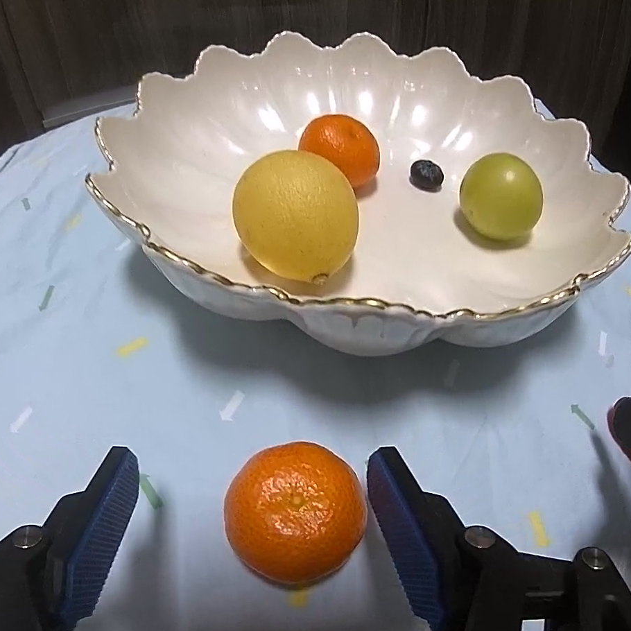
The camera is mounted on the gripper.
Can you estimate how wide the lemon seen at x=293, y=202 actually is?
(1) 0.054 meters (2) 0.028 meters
1
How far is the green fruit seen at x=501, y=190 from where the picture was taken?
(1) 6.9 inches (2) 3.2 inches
1
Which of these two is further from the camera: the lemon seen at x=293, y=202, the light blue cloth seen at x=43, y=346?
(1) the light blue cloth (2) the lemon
1
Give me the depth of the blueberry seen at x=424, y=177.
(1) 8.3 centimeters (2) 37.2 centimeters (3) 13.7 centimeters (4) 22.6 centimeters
4
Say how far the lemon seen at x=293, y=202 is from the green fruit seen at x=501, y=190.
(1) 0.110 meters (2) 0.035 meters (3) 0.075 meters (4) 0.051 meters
1
